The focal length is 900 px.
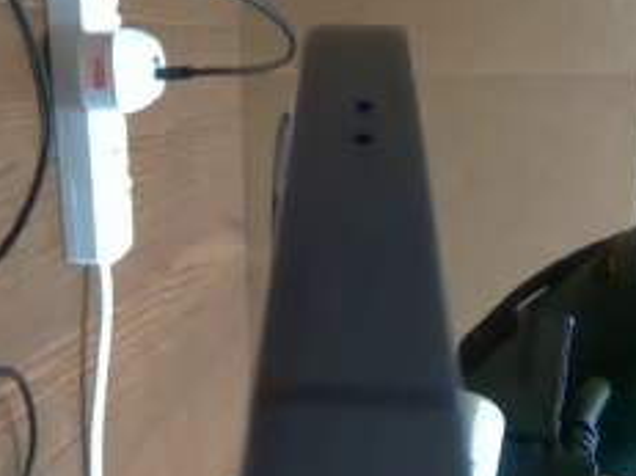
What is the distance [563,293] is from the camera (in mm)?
240

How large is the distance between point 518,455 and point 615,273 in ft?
0.29

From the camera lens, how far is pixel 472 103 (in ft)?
3.13

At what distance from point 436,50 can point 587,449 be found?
823 mm

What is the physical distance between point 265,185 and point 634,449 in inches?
30.58

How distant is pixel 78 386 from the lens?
0.60 metres

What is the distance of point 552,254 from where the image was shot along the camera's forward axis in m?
0.97

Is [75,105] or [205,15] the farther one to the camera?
[205,15]

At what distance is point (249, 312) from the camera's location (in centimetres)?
103.5

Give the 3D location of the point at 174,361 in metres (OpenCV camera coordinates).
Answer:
(-0.126, 0.108, 0.788)

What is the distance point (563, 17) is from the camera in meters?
0.92

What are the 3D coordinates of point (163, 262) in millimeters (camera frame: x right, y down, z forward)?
(-130, 21, 756)

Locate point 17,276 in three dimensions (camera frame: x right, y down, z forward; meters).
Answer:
(-0.174, 0.022, 0.517)

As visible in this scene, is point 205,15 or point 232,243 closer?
point 205,15

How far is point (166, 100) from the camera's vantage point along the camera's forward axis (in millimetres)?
752

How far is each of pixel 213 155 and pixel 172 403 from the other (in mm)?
246

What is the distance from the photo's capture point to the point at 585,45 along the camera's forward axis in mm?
921

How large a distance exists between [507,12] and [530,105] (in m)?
0.10

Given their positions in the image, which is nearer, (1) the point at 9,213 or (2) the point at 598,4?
(1) the point at 9,213

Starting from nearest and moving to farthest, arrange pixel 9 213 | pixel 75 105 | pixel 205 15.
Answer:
pixel 9 213 < pixel 75 105 < pixel 205 15

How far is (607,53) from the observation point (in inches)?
36.16

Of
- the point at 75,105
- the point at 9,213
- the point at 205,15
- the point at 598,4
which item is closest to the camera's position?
the point at 9,213

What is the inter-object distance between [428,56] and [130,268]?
1.413 feet
